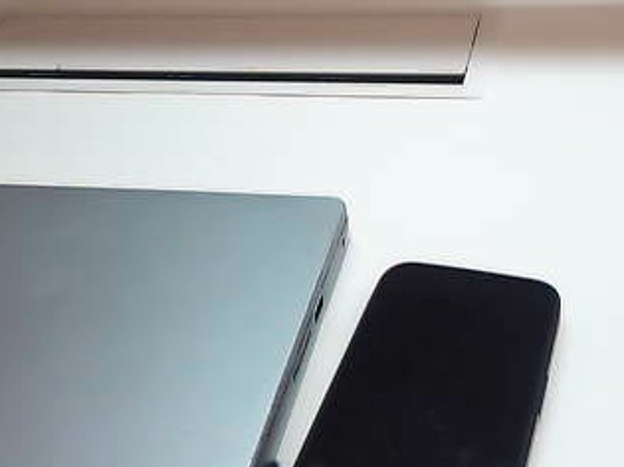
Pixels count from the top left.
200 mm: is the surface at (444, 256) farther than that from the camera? Yep.
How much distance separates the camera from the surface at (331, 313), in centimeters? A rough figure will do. Maybe 41 cm.
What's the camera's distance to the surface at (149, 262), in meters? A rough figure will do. 0.43 m from the camera.
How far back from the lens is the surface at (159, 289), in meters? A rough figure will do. That's 0.41 m.
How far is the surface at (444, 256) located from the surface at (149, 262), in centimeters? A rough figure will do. Estimated: 14 cm.
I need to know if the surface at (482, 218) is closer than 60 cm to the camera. Yep.
